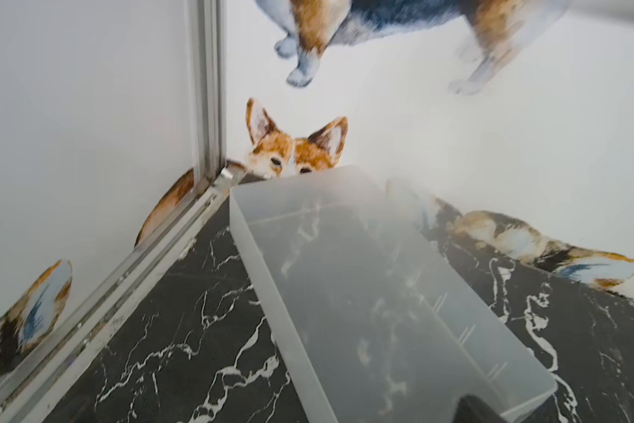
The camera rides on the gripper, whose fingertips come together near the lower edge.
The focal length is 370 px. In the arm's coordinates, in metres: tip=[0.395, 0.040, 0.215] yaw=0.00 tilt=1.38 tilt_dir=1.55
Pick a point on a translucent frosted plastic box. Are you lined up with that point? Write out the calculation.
Translucent frosted plastic box: at (389, 340)
Where the gripper would land if lowered vertically: below the picture
Gap right in the picture: about 0.129 m
Gap up in the picture: about 0.158 m
Picture right, in the arm's axes = (cos(yaw), sin(yaw)) = (cos(0.00), sin(0.00)) = (1.000, 0.000)
Picture up, in the arm's axes = (-sin(yaw), cos(yaw)) = (0.000, 1.000)
Move = gap right * picture right + gap up * picture up = 0.129 * (1.000, 0.000) + 0.158 * (0.000, 1.000) = (0.129, 0.158) m
Target = tip + move = (0.395, 0.040) + (0.129, 0.158) = (0.524, 0.198) m
Length of the move = sqrt(0.129^2 + 0.158^2) = 0.204 m
Lined up (within 0.02 m)? 0.204 >= 0.02, so no
